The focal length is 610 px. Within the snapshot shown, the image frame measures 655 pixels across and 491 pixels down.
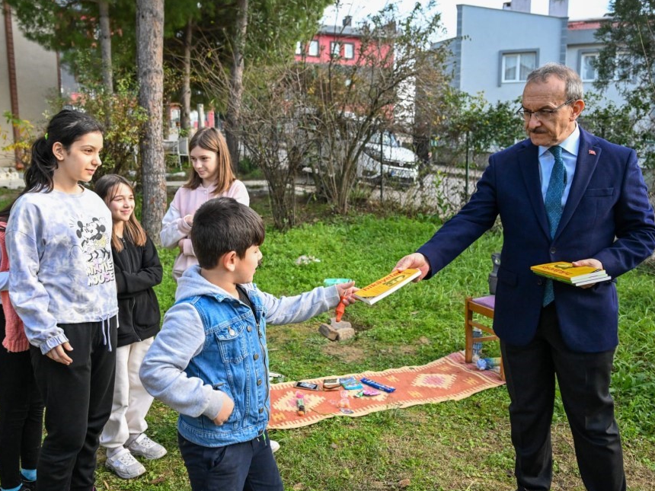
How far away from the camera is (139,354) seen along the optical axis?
3373mm

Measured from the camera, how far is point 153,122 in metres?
8.34

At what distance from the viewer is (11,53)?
19.7m

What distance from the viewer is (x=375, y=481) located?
10.7 ft

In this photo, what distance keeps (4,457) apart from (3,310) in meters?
0.72

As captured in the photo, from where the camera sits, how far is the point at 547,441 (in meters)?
2.86

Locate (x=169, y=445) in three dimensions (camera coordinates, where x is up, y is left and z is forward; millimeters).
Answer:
(-1179, 931, 3579)

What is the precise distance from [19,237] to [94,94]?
23.8 feet

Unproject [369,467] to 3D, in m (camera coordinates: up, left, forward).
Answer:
(-1.22, -0.23, 3.38)

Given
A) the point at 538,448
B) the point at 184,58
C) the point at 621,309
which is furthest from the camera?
the point at 184,58

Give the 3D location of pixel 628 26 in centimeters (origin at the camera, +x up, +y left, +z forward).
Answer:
(297, -408, 841)

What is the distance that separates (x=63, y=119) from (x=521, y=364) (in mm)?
2246

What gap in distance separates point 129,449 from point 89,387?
40.6 inches

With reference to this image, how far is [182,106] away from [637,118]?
31.7 ft

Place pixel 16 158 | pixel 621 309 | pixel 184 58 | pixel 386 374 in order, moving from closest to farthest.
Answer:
pixel 386 374 → pixel 621 309 → pixel 16 158 → pixel 184 58

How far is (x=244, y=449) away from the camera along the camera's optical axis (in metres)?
2.04

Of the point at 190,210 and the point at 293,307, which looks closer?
the point at 293,307

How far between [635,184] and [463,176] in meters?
7.35

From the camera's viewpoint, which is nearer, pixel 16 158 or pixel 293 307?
pixel 293 307

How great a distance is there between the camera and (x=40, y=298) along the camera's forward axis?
2324mm

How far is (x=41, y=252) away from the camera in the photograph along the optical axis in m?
2.40

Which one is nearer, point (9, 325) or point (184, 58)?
point (9, 325)

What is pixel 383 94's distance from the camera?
30.7 ft
